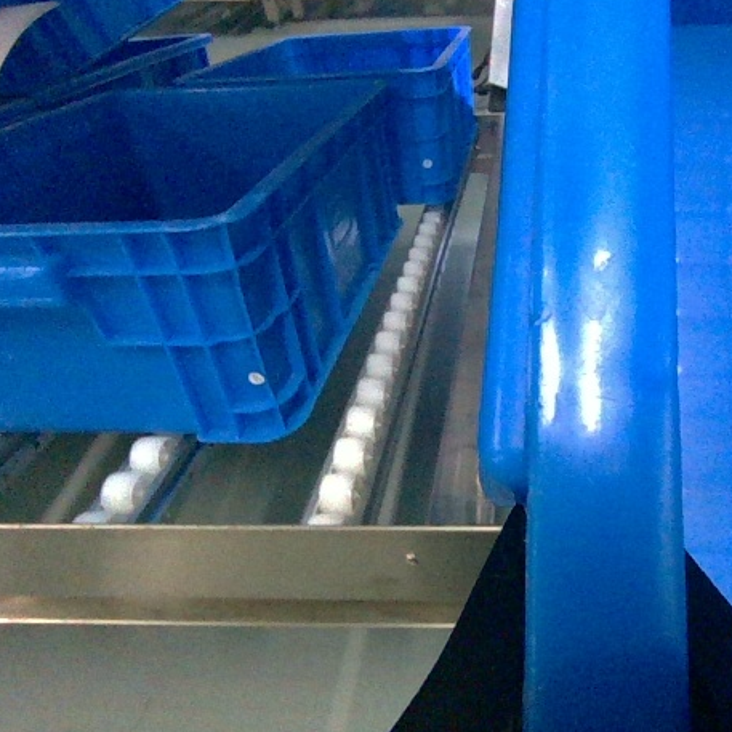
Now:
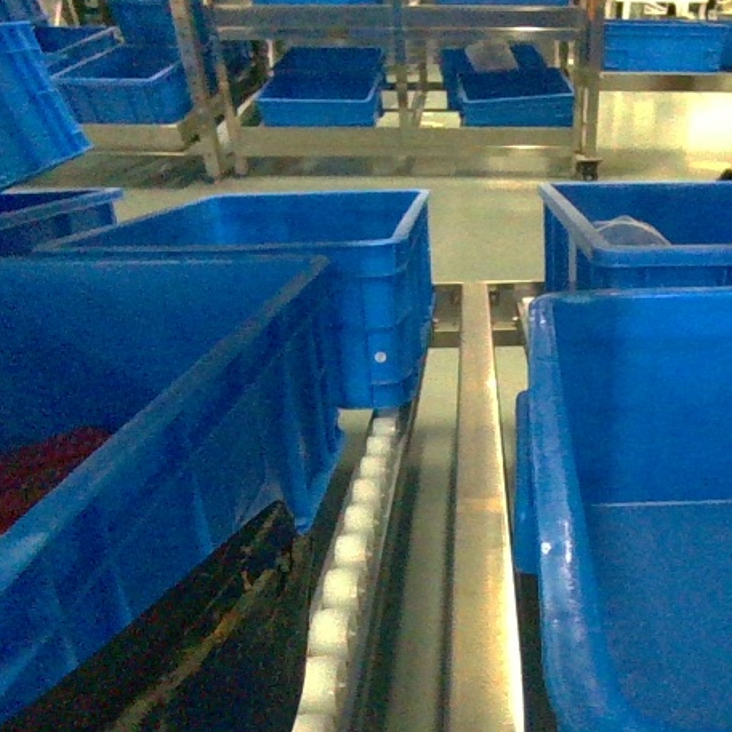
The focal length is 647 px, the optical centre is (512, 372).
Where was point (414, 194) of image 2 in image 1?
[456, 31]
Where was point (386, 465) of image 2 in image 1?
[433, 242]
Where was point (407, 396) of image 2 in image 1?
[449, 196]
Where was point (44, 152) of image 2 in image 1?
[152, 3]
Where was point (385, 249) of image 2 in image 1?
[428, 74]
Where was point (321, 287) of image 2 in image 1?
[380, 102]
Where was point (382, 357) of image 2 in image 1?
[428, 164]
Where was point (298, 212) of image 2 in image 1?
[358, 50]
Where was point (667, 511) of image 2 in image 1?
hidden
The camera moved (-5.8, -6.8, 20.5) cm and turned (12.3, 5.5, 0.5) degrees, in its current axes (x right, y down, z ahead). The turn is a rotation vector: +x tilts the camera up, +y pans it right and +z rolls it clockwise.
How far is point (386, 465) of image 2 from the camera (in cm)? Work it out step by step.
Same point in image 1: (433, 242)
Lens distortion: small
Without the rotation = (433, 242) rotated by (-12.3, -5.5, -0.5) degrees = (370, 383)
Shift in y = 383 − 465 = -82 px
Pixels from centre = 383 − 372 = 11 px
Depth = (focal length × move down − pixels from centre × move ahead) ÷ shift = (647 × (-6.8) − 11 × 20.5) ÷ (-82) = (-4399.6 − 225.5) ÷ (-82) = -4625.1 ÷ (-82) = 56.4 cm
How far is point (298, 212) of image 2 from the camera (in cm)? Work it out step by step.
Same point in image 1: (358, 50)
Lens distortion: small
Without the rotation = (358, 50) rotated by (-12.3, -5.5, -0.5) degrees = (303, 204)
Shift in y = 204 − 212 = -8 px, too small to triangulate
Depth by eye ≈ 92.7 cm
